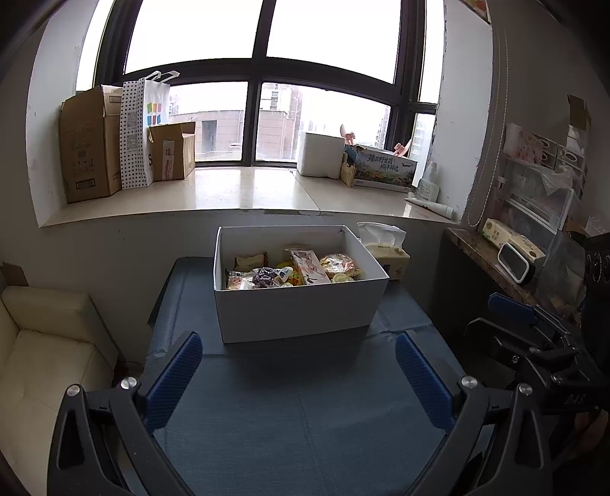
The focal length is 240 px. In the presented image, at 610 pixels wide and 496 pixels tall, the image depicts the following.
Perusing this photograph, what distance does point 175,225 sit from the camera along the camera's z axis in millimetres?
517

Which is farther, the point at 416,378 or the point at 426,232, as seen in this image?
the point at 426,232

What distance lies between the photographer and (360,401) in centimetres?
31.0

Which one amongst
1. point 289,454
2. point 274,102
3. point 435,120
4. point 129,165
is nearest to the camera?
point 289,454

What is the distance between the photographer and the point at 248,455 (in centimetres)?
22.4

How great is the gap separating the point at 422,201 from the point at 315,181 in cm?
42.8

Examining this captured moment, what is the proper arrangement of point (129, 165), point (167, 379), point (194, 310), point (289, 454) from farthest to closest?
point (129, 165)
point (194, 310)
point (289, 454)
point (167, 379)

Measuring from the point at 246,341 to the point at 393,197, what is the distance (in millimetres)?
752

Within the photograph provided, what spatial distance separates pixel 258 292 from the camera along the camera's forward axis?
1.069 ft

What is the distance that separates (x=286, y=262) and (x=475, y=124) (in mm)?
822

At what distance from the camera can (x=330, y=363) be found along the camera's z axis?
36.8 centimetres

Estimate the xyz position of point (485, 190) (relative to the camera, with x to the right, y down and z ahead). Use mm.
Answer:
(662, -266, 620)

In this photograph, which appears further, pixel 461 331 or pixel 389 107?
pixel 461 331

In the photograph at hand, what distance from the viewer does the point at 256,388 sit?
1.031 feet

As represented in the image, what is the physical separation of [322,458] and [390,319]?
0.319 metres

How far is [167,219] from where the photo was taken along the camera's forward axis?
0.502m

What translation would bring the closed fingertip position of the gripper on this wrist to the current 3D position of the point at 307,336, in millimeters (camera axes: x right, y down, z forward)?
(12, 97, 282)

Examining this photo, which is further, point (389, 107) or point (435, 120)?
point (389, 107)

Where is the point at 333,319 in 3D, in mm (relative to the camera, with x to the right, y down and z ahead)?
(58, 98, 405)

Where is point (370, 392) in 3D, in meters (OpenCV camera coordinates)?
(0.112, 0.205, 0.324)

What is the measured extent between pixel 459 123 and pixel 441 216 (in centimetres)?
38.9

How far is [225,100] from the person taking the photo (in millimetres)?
813

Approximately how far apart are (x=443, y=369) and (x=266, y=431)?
0.280 metres

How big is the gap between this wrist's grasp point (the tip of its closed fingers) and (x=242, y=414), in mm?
242

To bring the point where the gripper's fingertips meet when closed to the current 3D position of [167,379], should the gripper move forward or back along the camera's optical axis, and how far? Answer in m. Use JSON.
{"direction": "back", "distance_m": 0.055}

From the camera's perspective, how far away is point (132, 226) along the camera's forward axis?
48.5cm

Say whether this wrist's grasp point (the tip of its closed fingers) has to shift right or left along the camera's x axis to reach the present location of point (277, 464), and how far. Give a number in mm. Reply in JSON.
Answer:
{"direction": "left", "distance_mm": 30}
